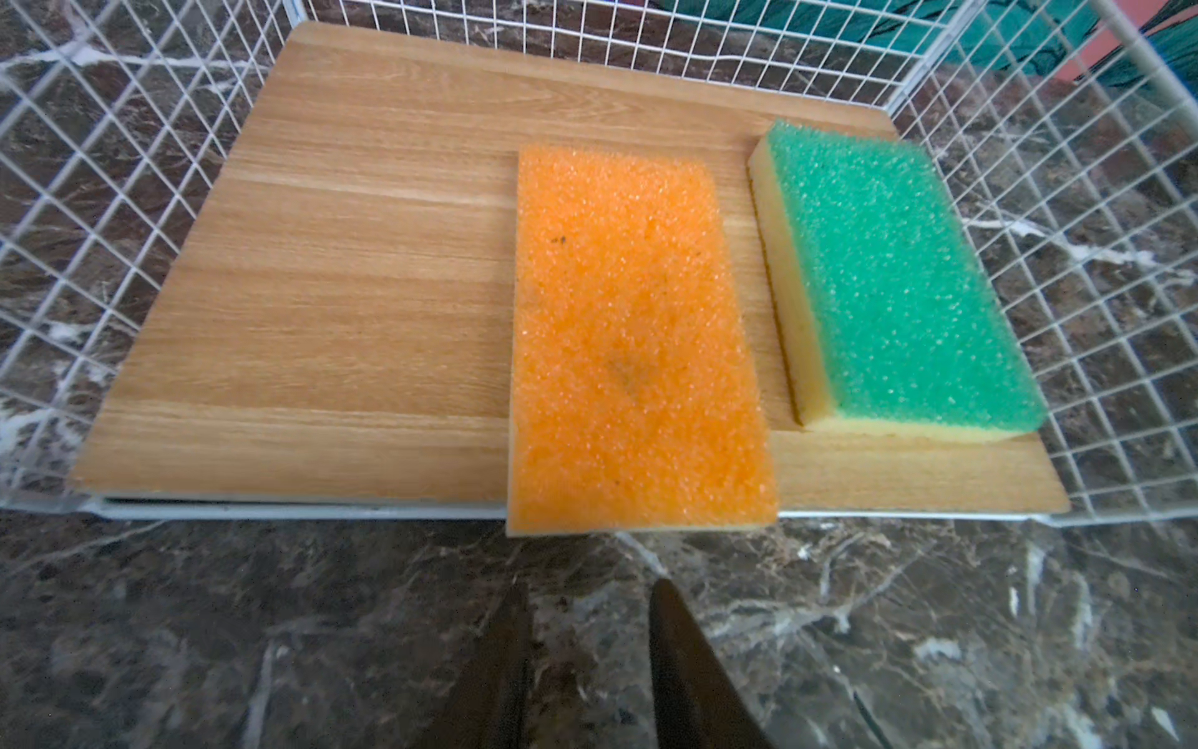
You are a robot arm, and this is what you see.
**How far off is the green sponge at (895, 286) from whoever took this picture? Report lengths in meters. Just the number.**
0.143

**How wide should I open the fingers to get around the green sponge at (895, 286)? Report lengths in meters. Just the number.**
0.074

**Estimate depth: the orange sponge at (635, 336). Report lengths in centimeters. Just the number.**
12.0

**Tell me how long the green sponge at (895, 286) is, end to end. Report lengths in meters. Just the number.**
0.117

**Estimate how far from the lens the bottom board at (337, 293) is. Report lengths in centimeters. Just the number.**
13.4

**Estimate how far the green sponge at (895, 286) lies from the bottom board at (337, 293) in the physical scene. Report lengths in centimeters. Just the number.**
18.4

